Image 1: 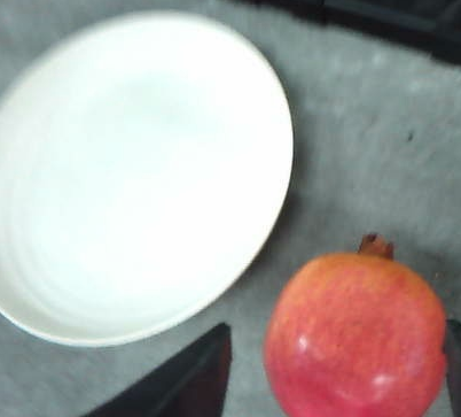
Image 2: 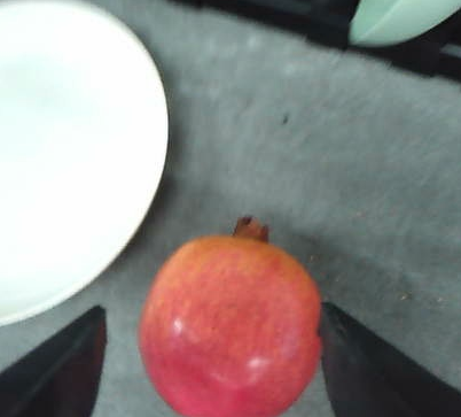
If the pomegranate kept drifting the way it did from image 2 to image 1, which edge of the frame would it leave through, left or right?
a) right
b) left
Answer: a)
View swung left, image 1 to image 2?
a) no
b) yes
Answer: a)
